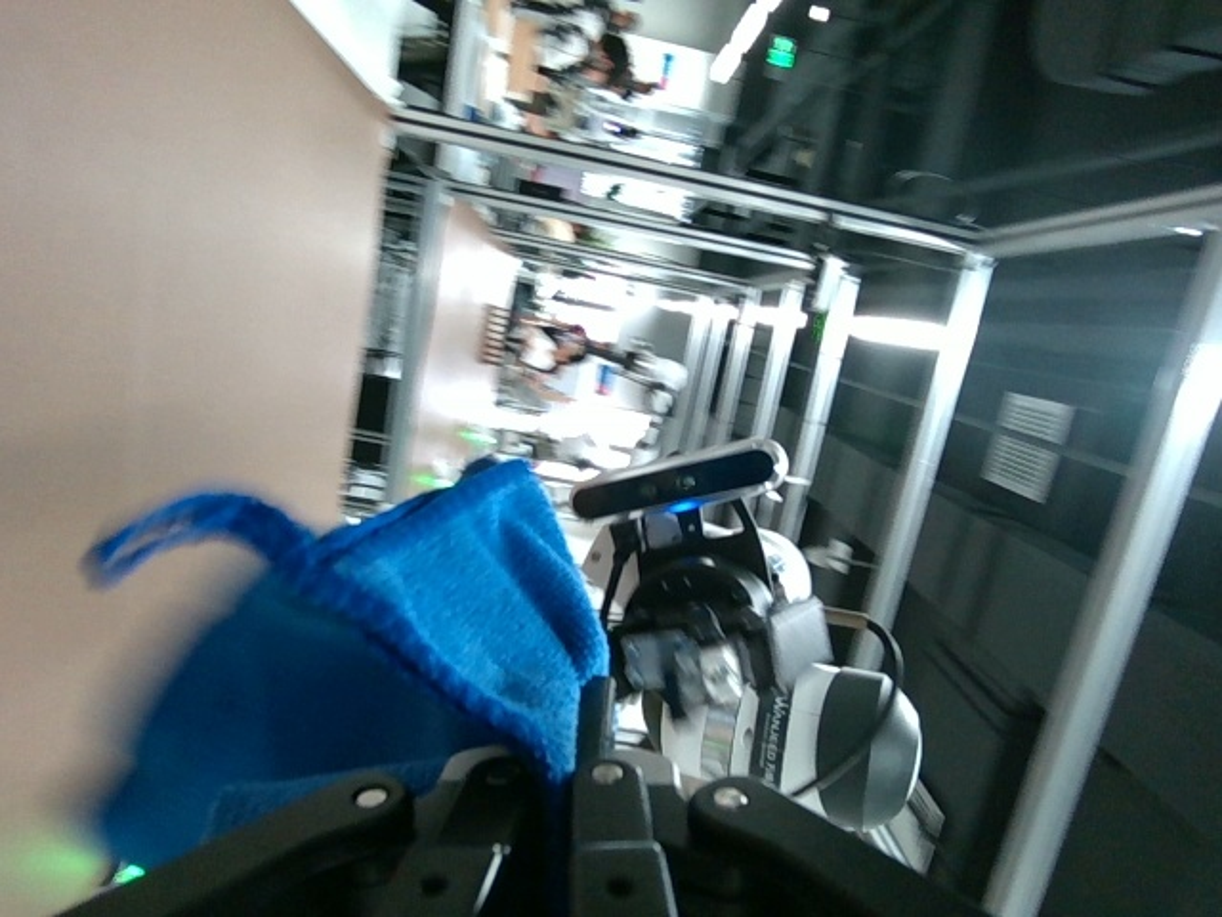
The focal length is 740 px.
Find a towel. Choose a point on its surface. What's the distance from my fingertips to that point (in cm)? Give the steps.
Where the fingertips would meet: pixel (570, 746), depth ≈ 16.4 cm
Towel: pixel (426, 631), depth ≈ 16.5 cm
Ahead = object depth - fingertip depth = 16.5 - 16.4 = 0.1 cm
Right of the fingertips ≈ -3.2 cm
Down from the fingertips ≈ -2.6 cm
Total distance = √(ahead² + right² + down²) = √(0.1² + (-3.2)² + (-2.6)²) = 4.1 cm
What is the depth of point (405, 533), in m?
0.183
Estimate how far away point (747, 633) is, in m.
0.320
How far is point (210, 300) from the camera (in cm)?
79.8
